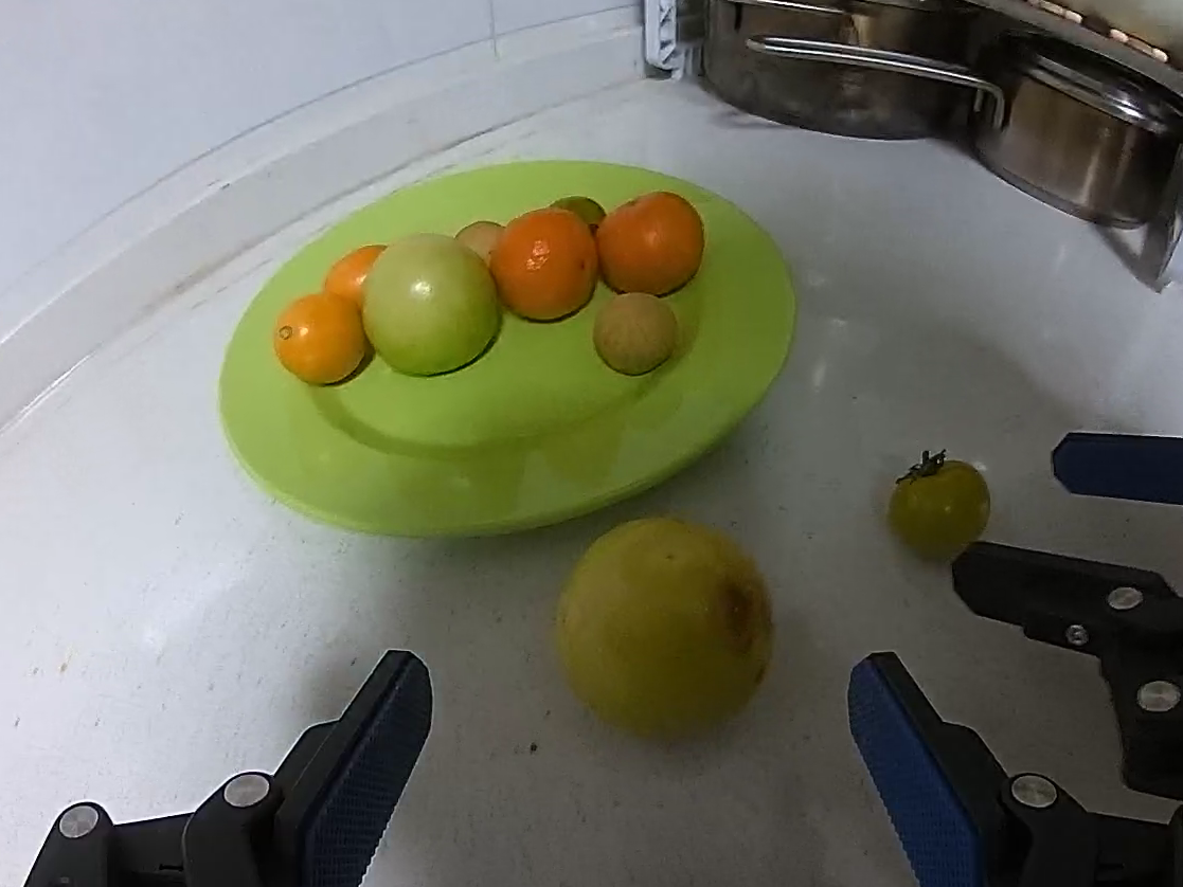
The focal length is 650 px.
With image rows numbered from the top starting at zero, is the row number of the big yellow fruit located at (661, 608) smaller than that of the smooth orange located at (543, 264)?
No
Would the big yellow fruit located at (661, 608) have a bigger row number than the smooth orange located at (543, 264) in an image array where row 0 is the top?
Yes
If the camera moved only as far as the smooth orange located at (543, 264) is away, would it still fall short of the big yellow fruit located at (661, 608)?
No
